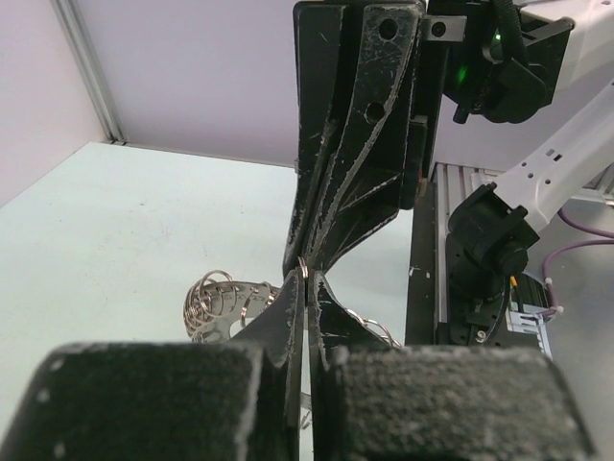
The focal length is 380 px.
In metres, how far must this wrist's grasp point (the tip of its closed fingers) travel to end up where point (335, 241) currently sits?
0.034

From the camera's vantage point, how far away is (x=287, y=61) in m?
0.685

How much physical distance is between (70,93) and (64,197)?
233 millimetres

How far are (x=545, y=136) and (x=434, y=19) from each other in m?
0.634

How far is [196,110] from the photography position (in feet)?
2.604

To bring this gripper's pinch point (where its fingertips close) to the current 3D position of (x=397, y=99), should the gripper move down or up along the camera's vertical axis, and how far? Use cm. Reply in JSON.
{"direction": "up", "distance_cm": 7.9}

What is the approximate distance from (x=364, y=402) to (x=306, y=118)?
0.155 meters

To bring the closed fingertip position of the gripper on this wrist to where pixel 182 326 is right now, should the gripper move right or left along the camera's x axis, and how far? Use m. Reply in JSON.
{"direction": "left", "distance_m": 0.160}

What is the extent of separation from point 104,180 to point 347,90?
67.7 centimetres

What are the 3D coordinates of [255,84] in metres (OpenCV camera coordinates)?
(-0.106, -0.290, 0.725)

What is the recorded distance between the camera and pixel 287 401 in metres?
0.053

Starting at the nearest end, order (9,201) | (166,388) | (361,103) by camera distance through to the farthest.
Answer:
(166,388) < (361,103) < (9,201)

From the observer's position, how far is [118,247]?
577mm

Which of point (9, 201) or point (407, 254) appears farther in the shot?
point (9, 201)

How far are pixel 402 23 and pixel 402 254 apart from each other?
451mm

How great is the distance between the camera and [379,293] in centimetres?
51.8

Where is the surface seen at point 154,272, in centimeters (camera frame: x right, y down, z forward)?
(-22.5, 5.6, 54.1)

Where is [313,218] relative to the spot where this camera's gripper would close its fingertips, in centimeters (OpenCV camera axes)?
(0.3, -2.4, 1.3)

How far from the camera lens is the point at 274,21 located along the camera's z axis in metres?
0.645

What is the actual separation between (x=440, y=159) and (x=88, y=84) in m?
0.746

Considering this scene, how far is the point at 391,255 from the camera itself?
0.569 metres

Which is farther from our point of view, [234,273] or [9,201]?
[9,201]

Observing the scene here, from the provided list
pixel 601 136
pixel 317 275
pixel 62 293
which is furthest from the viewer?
pixel 62 293

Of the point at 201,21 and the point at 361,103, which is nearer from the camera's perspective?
the point at 361,103

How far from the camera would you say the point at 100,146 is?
79.4cm

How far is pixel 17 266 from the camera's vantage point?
546mm

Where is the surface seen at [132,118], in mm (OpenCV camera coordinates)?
(-401, -259, 840)
